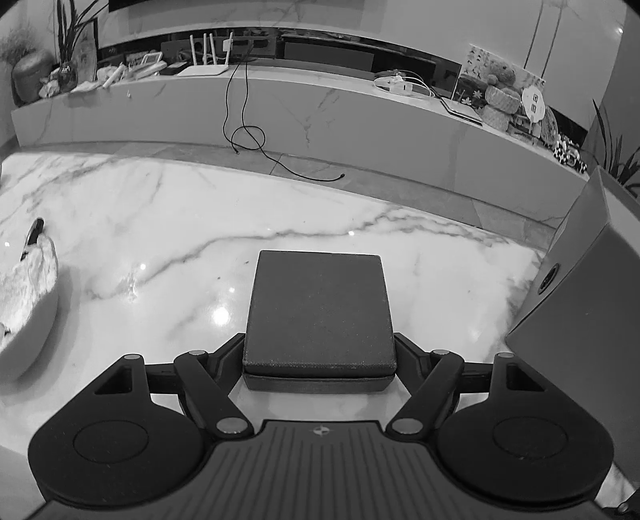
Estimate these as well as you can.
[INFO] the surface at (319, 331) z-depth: 120 mm.
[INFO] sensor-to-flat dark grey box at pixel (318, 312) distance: 126 mm.
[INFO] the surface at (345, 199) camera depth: 267 mm.
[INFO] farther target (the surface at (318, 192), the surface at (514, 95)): The surface at (514, 95).
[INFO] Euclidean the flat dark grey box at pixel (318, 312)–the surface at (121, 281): 147 mm.
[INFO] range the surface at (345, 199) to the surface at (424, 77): 1298 mm.
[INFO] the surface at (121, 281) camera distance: 175 mm.
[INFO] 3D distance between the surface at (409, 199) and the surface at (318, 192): 820 mm.
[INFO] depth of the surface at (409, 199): 1008 mm.
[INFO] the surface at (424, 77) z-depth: 1144 mm.
